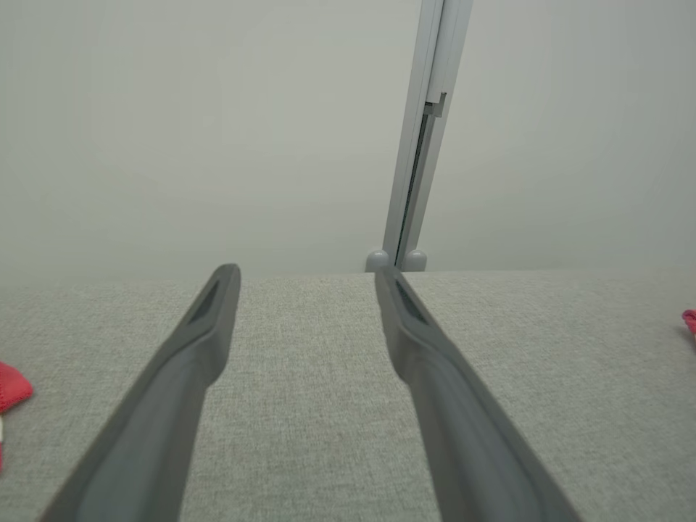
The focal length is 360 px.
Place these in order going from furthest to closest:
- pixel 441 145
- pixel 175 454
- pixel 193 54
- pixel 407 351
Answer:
pixel 441 145
pixel 193 54
pixel 407 351
pixel 175 454

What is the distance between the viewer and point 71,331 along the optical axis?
21.6 cm

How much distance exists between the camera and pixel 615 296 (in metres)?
0.326

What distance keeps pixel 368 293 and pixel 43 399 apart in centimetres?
22.0

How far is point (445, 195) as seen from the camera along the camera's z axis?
0.604 meters

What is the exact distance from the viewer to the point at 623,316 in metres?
0.293

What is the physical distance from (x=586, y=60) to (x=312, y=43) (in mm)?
411

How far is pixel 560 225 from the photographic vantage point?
67.8 centimetres

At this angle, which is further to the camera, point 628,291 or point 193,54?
point 193,54

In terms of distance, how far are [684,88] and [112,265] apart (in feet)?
3.220

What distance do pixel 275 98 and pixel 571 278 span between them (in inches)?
16.34

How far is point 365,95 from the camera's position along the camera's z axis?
19.68 inches

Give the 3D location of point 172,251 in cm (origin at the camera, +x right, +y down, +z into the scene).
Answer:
(-28.6, -1.5, 55.4)

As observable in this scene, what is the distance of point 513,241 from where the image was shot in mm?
677

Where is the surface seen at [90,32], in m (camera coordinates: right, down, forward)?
(-0.318, -0.284, 0.394)

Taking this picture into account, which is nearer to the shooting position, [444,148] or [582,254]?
[444,148]

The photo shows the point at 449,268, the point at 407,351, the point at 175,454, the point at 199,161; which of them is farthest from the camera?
the point at 449,268

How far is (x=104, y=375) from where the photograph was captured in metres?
0.184

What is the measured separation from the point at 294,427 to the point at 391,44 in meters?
0.490

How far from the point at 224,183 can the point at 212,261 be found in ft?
0.444

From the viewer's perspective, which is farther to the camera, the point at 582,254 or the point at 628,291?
the point at 582,254

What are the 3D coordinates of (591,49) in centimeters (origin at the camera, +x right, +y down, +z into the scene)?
(36.0, -31.3, 52.8)

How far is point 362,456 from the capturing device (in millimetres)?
160
